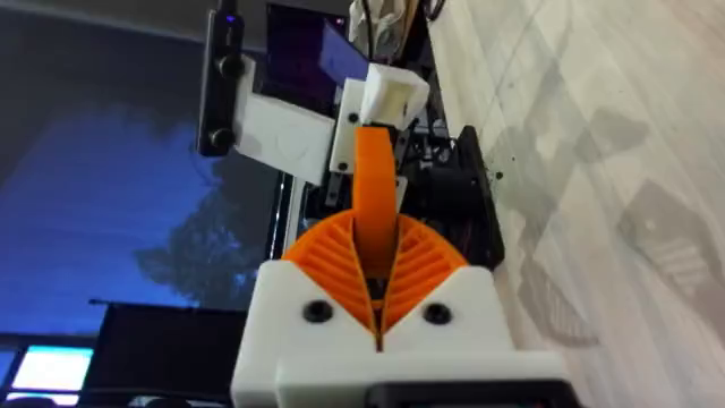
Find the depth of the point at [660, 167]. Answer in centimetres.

~25.6cm.

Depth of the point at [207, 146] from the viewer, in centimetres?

~36.8cm.

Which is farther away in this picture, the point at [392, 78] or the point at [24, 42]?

The point at [24, 42].

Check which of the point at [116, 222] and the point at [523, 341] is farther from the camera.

The point at [116, 222].

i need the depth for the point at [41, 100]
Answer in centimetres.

~254.7cm.

